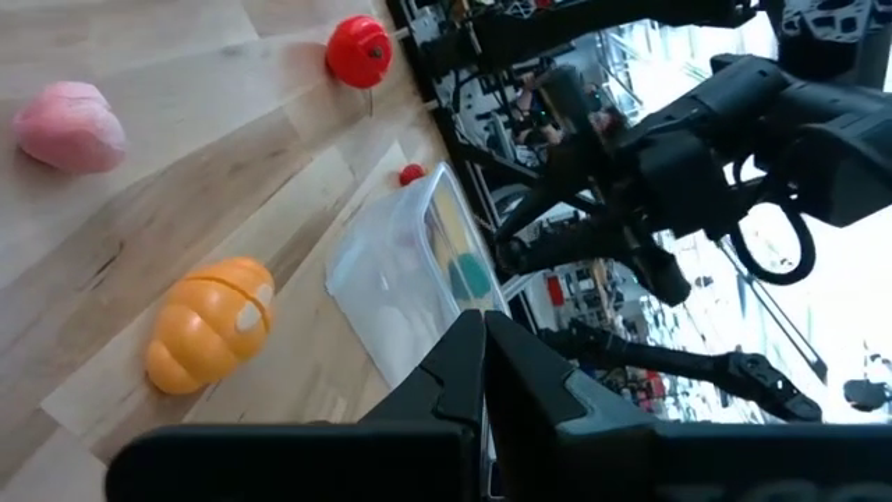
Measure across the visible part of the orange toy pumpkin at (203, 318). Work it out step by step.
True size ~ 4.3 cm
Edges: (177, 284), (238, 363)
Size in the image = sqrt((238 - 177)**2 + (363 - 284)**2) = 100 px
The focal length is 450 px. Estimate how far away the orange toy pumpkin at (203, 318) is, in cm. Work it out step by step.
Distance from the camera = focal length * true size / size in the image = 450 * 4.3 / 100 = 19.4 cm
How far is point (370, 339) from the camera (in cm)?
33.1
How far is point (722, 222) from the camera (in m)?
0.286
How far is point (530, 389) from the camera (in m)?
0.067
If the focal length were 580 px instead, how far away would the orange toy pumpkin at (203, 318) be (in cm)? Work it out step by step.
Distance from the camera = focal length * true size / size in the image = 580 * 4.3 / 100 = 24.9 cm
